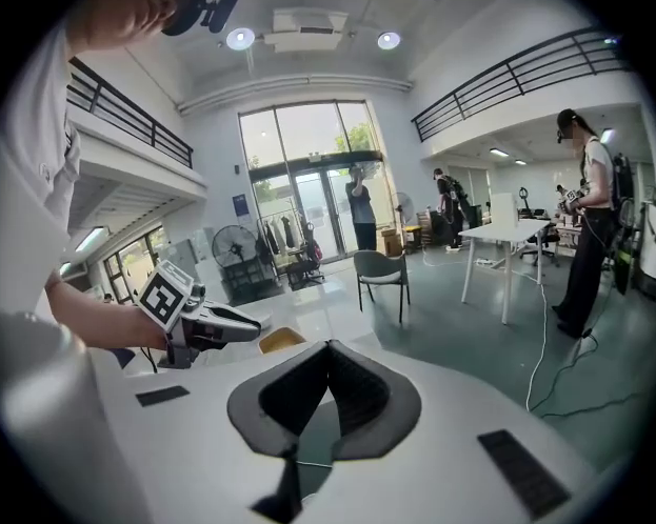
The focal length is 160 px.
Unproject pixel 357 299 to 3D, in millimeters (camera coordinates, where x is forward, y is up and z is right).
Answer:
(2089, -504, 397)

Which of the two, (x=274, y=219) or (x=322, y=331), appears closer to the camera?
(x=322, y=331)

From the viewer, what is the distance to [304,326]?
1.807 ft

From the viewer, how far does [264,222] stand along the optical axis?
3.282 meters

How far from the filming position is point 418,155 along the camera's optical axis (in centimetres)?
371.5

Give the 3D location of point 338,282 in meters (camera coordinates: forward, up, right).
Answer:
(2.755, -0.360, 0.184)

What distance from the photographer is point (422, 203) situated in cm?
394.5

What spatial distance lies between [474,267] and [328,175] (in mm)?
3617

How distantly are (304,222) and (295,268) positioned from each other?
131.1 cm

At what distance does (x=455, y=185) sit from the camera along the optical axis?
2.462 m

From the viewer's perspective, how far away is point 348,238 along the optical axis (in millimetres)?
4027

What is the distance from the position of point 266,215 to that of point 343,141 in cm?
275.0

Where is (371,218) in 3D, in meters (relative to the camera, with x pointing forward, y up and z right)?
(2.297, 0.657, 0.647)

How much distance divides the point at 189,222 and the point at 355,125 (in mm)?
4821

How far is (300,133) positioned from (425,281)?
4.245 m

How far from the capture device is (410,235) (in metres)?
3.478

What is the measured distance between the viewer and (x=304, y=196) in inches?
143.25

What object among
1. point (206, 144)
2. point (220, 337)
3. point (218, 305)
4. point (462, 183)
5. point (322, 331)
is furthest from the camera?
point (462, 183)

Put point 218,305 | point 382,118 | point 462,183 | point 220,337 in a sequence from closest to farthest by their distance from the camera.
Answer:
point 220,337
point 218,305
point 382,118
point 462,183

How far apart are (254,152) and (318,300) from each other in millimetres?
4057

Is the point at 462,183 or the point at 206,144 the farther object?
the point at 462,183

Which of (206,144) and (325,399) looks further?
(206,144)

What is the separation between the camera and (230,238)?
8.101 ft
